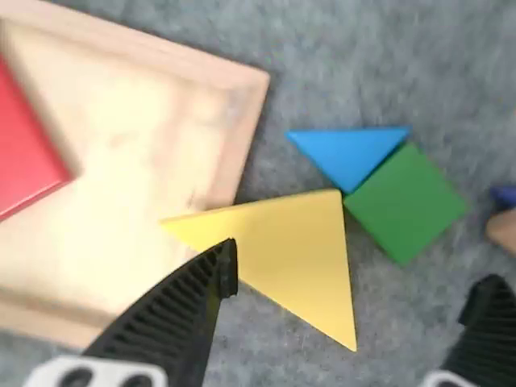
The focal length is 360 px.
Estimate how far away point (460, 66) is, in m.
0.149
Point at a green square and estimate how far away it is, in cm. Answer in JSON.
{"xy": [403, 202], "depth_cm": 14.3}
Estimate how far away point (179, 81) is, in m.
0.142
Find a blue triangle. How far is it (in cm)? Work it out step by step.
Position in the image: (351, 148)
Edges: (347, 129), (349, 192)
Apparent size = sqrt((349 - 347)**2 + (192 - 129)**2) = 63 px
Actual size ~ 2.4 cm
Distance = focal length * actual size / apparent size = 360 * 2.4 / 63 = 13.7 cm
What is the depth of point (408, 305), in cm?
15.7
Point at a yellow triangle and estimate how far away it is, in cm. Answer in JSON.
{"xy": [298, 251], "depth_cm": 14.3}
